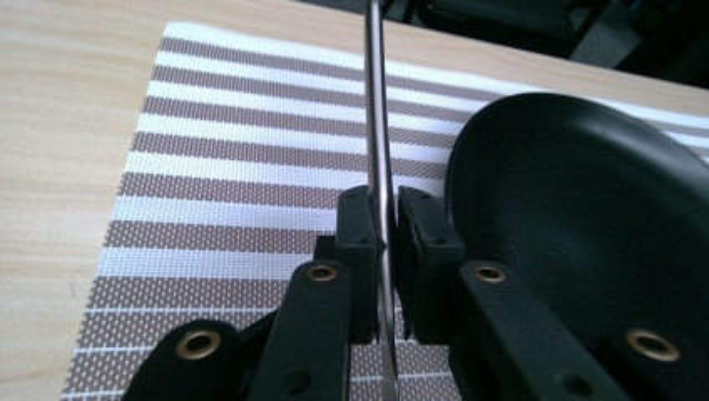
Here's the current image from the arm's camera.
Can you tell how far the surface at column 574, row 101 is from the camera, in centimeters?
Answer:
About 21.7 cm from the camera.
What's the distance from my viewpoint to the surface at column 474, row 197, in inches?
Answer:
Estimated at 6.8 in.
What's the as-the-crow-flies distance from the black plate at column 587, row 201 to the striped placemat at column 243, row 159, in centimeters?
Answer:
18.6 cm
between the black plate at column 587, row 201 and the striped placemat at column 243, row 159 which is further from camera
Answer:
The black plate.
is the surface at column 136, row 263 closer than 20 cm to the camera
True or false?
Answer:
true
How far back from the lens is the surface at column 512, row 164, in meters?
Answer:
The depth is 0.197 m.
